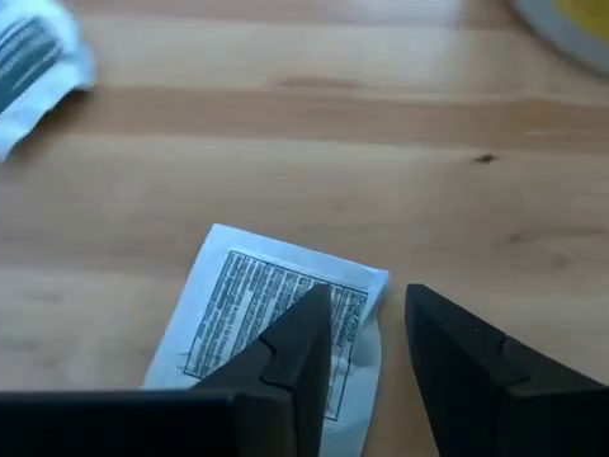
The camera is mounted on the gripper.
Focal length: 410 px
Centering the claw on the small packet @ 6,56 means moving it 116mm to the left and 61mm up.
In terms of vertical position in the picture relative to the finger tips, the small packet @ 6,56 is further up.
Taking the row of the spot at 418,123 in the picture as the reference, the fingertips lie below it.
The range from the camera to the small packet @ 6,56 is 130mm.
